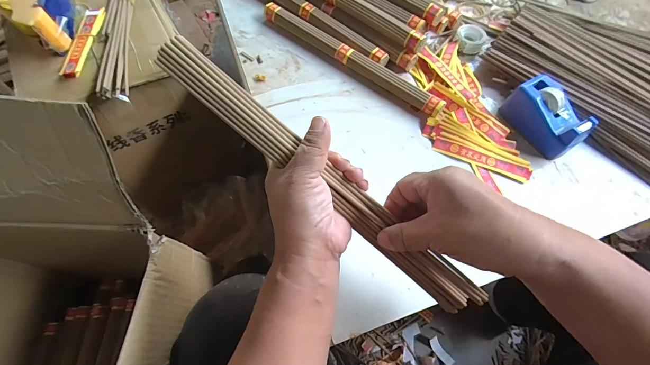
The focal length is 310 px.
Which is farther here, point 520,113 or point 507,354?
point 507,354

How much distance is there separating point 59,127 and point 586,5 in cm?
81.6

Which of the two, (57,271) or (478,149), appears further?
(57,271)

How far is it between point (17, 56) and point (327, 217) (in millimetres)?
603

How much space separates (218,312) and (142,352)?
10.8cm

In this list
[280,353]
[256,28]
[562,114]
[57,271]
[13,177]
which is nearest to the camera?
[280,353]

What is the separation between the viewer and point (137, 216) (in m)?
0.348

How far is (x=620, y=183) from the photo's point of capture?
401 millimetres

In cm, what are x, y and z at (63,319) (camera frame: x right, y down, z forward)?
(-50.4, 26.4, 60.6)

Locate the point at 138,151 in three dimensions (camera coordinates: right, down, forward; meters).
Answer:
(-0.358, -0.059, 0.603)

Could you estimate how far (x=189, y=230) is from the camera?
0.662 metres

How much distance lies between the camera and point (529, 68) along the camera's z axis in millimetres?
443

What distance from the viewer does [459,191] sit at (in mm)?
211

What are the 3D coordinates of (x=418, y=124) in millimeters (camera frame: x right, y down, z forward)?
(128, -80, 432)

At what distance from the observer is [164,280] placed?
358mm

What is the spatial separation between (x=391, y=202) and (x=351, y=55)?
285mm

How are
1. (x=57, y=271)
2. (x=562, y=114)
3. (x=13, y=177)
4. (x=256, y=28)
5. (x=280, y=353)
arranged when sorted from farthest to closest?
(x=57, y=271) → (x=256, y=28) → (x=562, y=114) → (x=13, y=177) → (x=280, y=353)

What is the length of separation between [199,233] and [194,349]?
405 millimetres

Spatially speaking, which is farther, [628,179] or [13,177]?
[628,179]

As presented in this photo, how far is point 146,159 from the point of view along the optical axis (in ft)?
2.059

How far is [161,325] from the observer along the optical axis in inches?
13.86

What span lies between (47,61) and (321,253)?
22.59 inches

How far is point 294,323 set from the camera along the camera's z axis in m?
0.225
